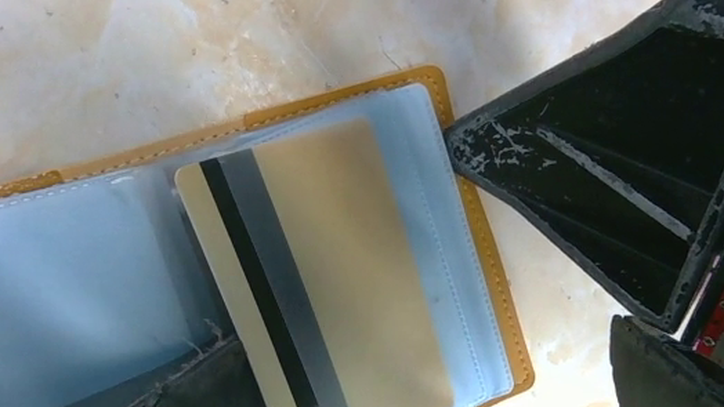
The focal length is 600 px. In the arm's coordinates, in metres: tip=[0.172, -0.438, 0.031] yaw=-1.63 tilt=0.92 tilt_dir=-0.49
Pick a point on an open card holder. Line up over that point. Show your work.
Open card holder: at (22, 294)
Where the gripper would land: (413, 322)
Error right in the image ~ -0.088 m
Error up in the image ~ 0.012 m
Image right, in the arm's axes = (cos(yaw), sin(yaw)) = (cos(-1.63), sin(-1.63)) = (-0.059, -0.998)
Image up, in the arm's axes = (-sin(yaw), cos(yaw)) = (0.998, -0.059)
Move = error right * image right + error up * image up = -0.088 * (-0.059, -0.998) + 0.012 * (0.998, -0.059) = (0.017, 0.087) m
Target = tip + move = (0.172, -0.438) + (0.017, 0.087) = (0.189, -0.351) m
Length of the move = sqrt(0.017**2 + 0.087**2) = 0.089 m
Lined up already (within 0.02 m)? 0.089 >= 0.02, so no
